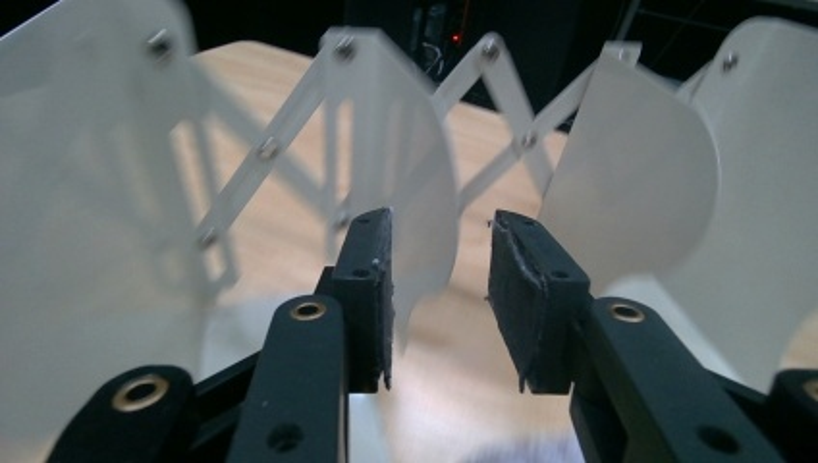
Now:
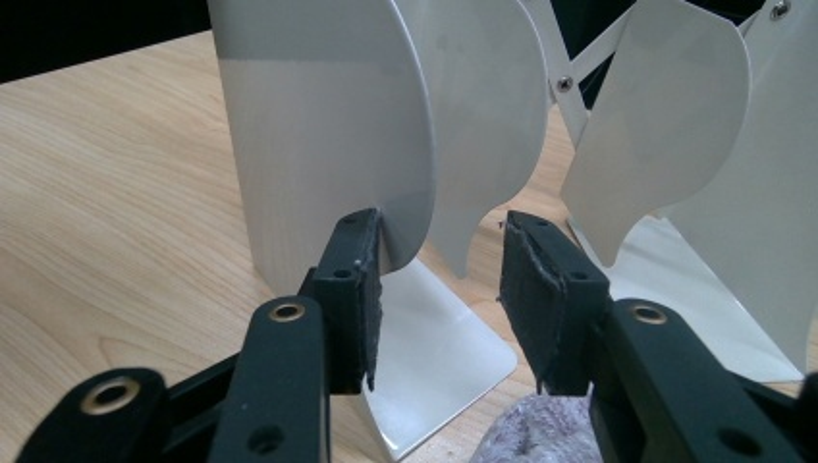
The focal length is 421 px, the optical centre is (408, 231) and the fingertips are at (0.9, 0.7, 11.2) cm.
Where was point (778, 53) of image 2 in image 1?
[734, 95]
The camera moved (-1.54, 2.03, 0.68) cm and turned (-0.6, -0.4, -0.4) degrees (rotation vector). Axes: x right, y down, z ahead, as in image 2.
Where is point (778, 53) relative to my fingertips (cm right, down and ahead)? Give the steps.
In image 1: (734, 95)
Lens distortion: small
With the camera's turn undone = (734, 95) rotated by (0.6, 0.4, 0.4) degrees = (741, 92)
Shift in y = 92 − 53 = 39 px
Pixels from centre = 92 − 231 = -139 px
Depth = (focal length × move down − pixels from centre × move ahead) / shift = (421 × 2.03 − (-139) × 0.68) / 39 = (854.63 − (-94.52)) / 39 = 949.15 / 39 = 24.3 cm
Right of the camera ≈ 21.6 cm
Down from the camera ≈ -10.4 cm
From the fingertips = (right, down, depth) − fingertips = (21.6, -10.4, 24.3) − (0.9, 0.7, 11.2) = (20.7, -11.1, 13.1) cm
Is that point where the fingertips would close? no
